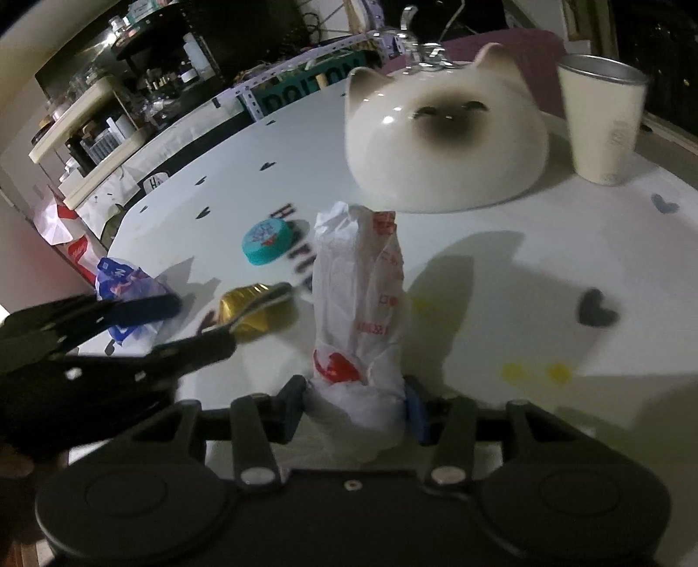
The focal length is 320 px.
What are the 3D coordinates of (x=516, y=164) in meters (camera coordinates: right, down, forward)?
(0.116, -0.101, 0.201)

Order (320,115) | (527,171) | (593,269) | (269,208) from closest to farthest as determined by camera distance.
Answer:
1. (593,269)
2. (527,171)
3. (269,208)
4. (320,115)

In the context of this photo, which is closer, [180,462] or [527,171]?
[180,462]

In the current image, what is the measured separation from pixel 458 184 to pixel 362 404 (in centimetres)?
17.4

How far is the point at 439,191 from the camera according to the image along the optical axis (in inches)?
8.86

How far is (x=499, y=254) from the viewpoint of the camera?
20.1 cm

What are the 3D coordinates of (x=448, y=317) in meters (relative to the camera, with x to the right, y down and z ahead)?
(0.054, 0.008, 0.187)

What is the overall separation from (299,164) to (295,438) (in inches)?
13.62

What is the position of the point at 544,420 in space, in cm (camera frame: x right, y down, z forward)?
(5.1, 3.2, 7.4)

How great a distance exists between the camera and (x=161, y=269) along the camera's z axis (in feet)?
1.171

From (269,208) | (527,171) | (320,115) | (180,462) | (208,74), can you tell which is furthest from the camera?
(208,74)

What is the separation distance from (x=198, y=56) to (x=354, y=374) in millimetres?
974

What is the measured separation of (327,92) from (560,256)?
2.164ft

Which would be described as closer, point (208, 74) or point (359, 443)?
point (359, 443)

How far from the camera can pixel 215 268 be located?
1.006 ft

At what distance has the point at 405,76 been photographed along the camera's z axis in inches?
7.55

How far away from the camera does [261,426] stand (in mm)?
78

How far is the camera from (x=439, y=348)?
177mm

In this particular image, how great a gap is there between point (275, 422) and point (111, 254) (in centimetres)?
61.6

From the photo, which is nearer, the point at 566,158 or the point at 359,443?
the point at 359,443

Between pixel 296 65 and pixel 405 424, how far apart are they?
86.0 centimetres

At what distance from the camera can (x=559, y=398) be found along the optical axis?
0.135 m

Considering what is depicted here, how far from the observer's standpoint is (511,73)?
17.3cm
